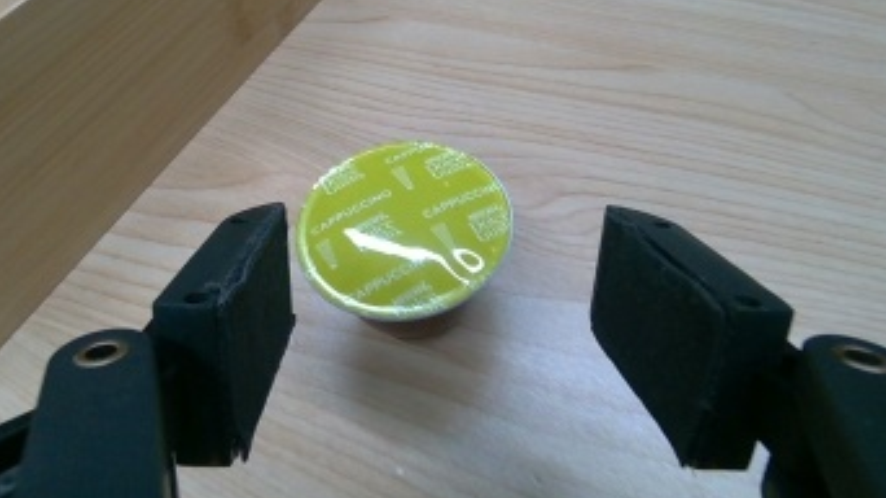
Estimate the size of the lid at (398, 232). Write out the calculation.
Physical span ≈ 5.2 cm
Opposite edges: (299, 232), (511, 232)
Span in pixels = 511 − 299 = 212 px
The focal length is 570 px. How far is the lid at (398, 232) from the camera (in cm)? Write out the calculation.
Distance from the camera = focal length × physical span ÷ span in pixels = 570 × 5.2 ÷ 212 = 14.0 cm
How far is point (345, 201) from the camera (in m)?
0.143
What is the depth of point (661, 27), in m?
0.225
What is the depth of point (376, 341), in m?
0.160
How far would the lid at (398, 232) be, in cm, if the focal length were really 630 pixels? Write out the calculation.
Distance from the camera = focal length × physical span ÷ span in pixels = 630 × 5.2 ÷ 212 = 15.5 cm
